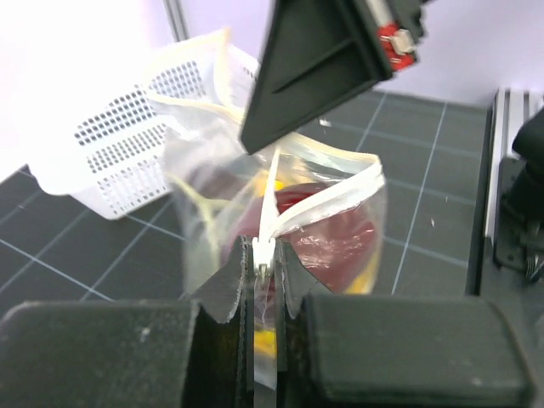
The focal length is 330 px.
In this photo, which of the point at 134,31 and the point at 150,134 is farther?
the point at 134,31

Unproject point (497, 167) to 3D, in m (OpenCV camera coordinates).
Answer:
(0.327, -0.056, 0.480)

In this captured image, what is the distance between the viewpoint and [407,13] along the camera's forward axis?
13.8 cm

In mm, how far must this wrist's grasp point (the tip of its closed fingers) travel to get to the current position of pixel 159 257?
310

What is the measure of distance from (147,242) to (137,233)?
0.024 meters

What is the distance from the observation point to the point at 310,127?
1.915ft

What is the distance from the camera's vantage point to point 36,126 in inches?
18.88

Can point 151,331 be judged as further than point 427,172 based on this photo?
No

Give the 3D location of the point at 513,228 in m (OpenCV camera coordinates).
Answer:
(0.289, 0.027, 0.396)

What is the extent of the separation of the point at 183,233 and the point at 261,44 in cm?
51.7

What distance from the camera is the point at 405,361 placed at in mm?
30

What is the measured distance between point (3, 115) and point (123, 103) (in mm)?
189

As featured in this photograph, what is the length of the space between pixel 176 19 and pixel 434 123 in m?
0.643

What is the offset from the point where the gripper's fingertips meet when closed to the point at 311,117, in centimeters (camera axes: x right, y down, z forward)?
(2.3, -6.3, 1.9)

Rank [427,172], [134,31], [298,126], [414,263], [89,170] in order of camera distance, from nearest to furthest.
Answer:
[298,126] → [414,263] → [427,172] → [89,170] → [134,31]

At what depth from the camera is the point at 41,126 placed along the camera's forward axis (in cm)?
49.5

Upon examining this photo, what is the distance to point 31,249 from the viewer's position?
17.56 inches

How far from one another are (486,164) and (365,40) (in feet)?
1.471

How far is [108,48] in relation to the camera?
0.681 metres

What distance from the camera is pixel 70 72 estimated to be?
62.4 centimetres

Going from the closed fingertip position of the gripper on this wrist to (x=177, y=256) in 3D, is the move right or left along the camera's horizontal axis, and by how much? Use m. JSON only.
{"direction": "left", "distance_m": 0.117}

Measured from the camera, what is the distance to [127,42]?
2.351 ft

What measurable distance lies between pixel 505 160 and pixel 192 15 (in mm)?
727

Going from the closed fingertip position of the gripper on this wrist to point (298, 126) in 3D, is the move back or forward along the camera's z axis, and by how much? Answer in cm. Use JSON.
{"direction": "forward", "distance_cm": 2.4}

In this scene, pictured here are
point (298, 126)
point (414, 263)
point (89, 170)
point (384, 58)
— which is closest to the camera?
point (384, 58)

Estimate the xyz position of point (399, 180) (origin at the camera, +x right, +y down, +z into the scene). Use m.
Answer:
(0.184, -0.036, 0.482)

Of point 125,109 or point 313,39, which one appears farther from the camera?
point 125,109
